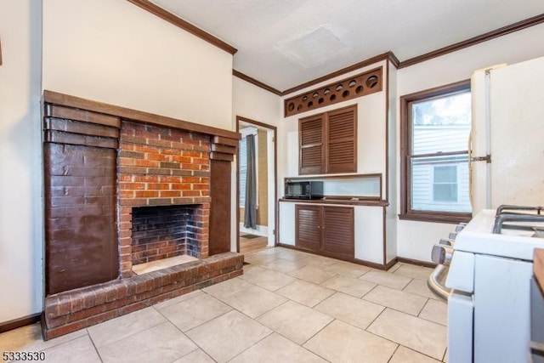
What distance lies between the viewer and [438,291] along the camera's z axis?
688 mm

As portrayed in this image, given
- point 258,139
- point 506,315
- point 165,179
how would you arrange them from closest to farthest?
point 506,315 → point 165,179 → point 258,139

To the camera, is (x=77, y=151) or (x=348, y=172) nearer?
(x=77, y=151)

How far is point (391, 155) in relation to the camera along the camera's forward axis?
10.6ft

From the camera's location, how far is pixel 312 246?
3777 mm

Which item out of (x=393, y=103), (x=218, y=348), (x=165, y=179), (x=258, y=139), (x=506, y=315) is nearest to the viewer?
(x=506, y=315)

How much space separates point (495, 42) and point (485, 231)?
3163mm

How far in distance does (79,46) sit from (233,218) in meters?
2.32

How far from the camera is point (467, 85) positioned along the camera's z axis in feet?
9.43

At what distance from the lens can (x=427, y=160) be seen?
128 inches

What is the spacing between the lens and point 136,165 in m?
2.15

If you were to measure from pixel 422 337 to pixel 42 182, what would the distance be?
2.92 metres

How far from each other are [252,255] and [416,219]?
7.60ft

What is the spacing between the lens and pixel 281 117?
4395 mm

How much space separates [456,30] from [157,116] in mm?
3204

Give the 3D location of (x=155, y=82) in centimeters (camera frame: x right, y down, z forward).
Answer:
(-112, -96, 240)

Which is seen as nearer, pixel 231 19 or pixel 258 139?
pixel 231 19

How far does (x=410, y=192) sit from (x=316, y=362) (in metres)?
2.65

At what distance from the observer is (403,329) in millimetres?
1790

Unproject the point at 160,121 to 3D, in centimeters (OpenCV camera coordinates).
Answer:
(-99, -53, 220)

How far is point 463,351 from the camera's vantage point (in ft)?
2.05

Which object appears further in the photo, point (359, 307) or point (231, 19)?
point (231, 19)

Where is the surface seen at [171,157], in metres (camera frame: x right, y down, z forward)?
(-0.97, -0.23, 2.38)
